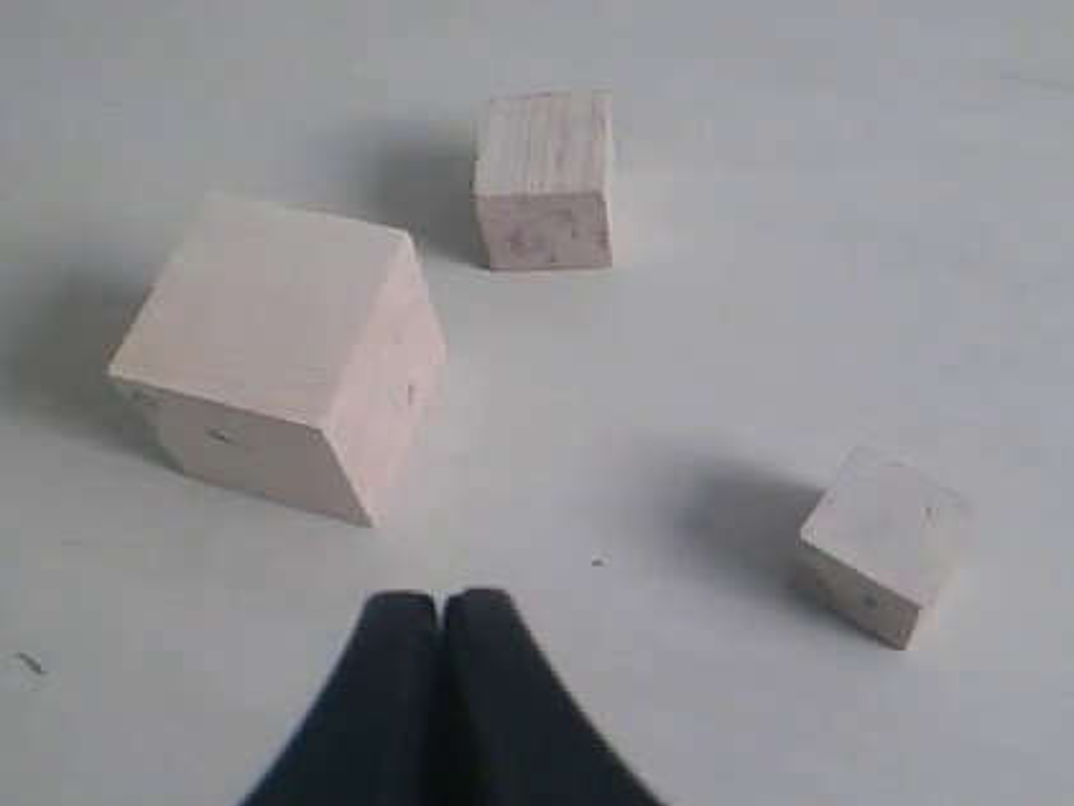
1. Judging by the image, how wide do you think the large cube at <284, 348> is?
0.110 m
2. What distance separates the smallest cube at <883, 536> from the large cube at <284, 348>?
0.194 m
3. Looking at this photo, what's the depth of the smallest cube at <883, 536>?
0.378 m
